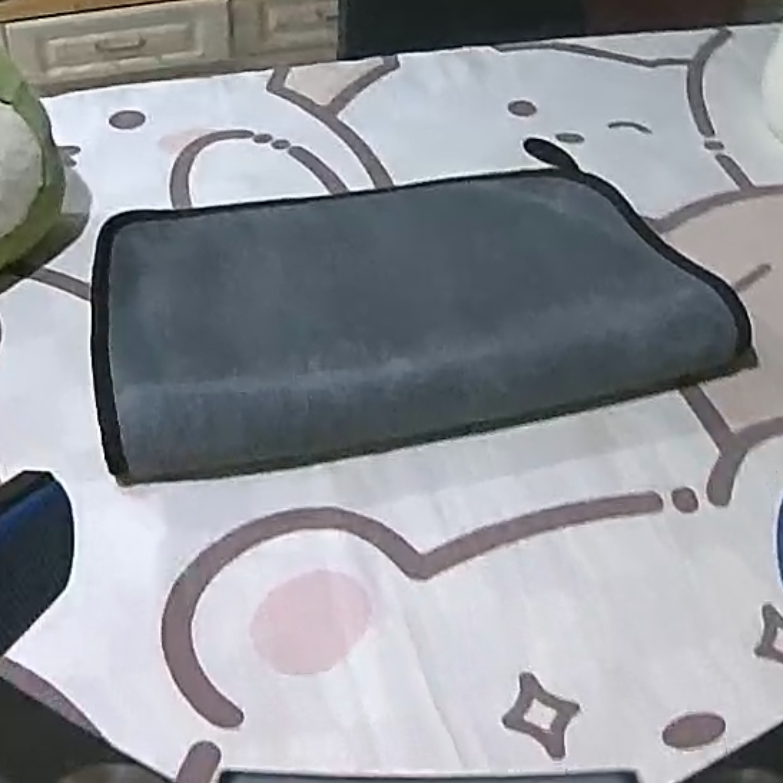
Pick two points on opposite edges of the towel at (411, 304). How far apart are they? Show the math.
True span ≈ 30.3 cm
Endpoints: (91, 361), (685, 257)
Span in pixels = √((685 - 91)² + (361 - 257)²) = 603 px
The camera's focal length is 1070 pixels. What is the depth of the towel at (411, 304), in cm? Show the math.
Distance from the camera = focal length × true span / span in pixels = 1070 × 30.3 / 603 = 53.8 cm
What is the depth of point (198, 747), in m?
0.336
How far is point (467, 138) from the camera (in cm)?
68.2
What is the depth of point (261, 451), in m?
0.440
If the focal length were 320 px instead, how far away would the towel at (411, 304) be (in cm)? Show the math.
Distance from the camera = focal length × true span / span in pixels = 320 × 30.3 / 603 = 16.1 cm
